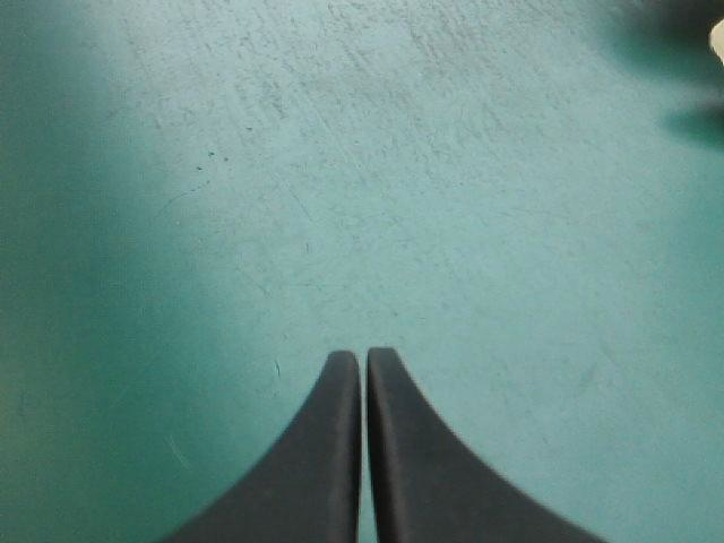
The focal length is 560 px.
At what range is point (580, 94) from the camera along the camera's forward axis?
1.230ft

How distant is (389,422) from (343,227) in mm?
231

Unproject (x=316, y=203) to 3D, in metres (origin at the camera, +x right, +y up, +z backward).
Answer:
(-0.024, 0.024, -0.324)

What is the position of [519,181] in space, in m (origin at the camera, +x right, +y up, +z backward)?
(0.096, 0.037, -0.333)

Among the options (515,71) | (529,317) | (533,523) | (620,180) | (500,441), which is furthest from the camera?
(515,71)

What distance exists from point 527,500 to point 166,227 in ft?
0.928

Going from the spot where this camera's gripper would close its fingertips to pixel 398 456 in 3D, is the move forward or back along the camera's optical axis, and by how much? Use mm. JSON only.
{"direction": "back", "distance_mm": 43}

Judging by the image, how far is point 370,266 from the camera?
29.9 cm

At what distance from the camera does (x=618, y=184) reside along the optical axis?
1.084ft

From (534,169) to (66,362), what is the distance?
0.274 m

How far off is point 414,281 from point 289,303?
6.6cm

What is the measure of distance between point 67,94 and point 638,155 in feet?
1.216

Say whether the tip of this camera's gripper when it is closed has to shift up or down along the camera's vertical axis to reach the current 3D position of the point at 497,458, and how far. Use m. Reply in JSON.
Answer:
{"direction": "down", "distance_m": 0.061}

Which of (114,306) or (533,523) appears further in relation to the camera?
(114,306)

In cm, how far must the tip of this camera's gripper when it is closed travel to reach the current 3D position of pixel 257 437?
14.7

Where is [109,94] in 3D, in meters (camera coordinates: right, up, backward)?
(-0.167, 0.101, -0.380)

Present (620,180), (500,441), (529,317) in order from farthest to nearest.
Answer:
(620,180), (529,317), (500,441)

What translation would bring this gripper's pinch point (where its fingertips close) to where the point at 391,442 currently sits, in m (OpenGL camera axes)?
(0.003, 0.003, 0.039)

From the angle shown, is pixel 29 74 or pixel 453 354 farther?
pixel 29 74

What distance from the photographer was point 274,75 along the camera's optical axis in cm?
39.0

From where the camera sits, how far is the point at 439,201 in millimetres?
324

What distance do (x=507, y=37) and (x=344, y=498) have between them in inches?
15.89

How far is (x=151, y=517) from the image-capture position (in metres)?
0.231

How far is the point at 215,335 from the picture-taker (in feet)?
0.909

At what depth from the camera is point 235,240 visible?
310 mm

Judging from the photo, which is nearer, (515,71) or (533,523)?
(533,523)

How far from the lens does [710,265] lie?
11.74 inches
